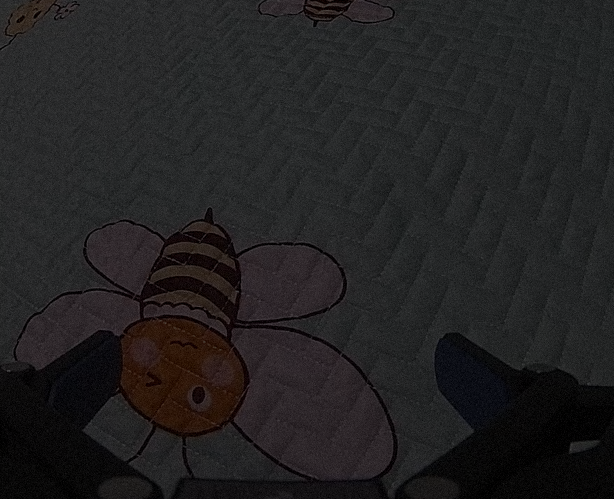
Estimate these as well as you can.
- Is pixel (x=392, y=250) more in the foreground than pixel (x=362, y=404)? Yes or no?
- no
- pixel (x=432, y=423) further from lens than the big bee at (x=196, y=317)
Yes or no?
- no
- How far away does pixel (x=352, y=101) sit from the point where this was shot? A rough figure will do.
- about 31 cm
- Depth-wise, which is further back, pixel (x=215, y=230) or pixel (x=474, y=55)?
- pixel (x=474, y=55)
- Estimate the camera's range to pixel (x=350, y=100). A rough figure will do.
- about 31 cm
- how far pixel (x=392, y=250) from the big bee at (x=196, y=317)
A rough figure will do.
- about 10 cm
